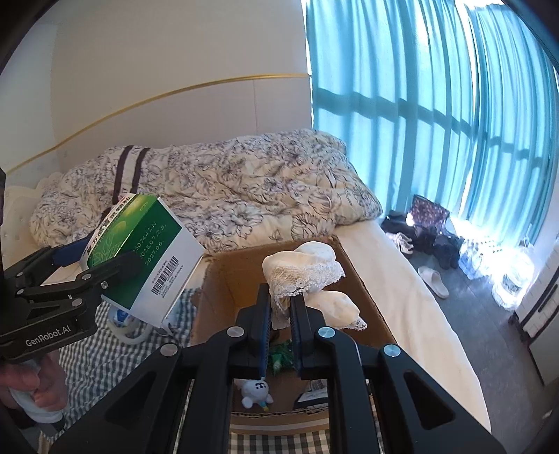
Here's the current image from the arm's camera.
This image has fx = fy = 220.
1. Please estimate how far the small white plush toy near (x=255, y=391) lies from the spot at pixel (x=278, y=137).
84.0 cm
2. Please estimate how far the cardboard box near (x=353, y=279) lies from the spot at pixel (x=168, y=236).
24.6 cm
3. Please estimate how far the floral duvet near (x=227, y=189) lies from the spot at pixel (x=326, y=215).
38.1 cm
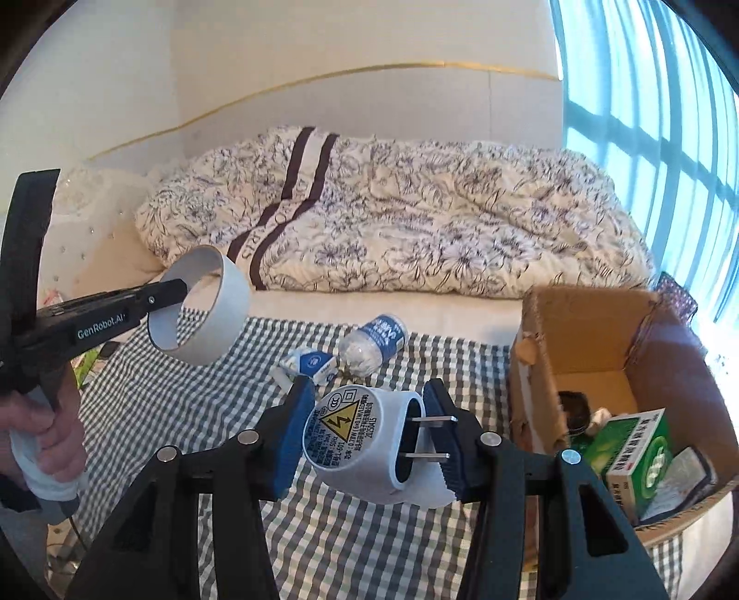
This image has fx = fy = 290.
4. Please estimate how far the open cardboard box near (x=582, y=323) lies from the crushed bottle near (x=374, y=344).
27.0 cm
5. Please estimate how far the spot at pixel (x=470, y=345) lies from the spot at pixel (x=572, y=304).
16.7 cm
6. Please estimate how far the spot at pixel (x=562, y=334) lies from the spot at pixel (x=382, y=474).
31.0 cm
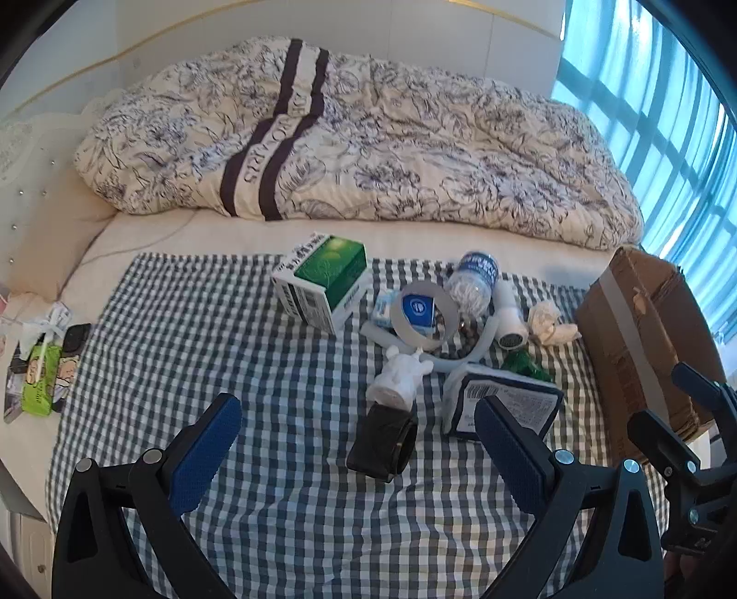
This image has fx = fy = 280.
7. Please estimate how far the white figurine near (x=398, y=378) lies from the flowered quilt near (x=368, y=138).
55.5 cm
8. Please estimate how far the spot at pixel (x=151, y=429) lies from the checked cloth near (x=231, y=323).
17.5 cm
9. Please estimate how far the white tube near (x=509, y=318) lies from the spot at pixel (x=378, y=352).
16.4 cm
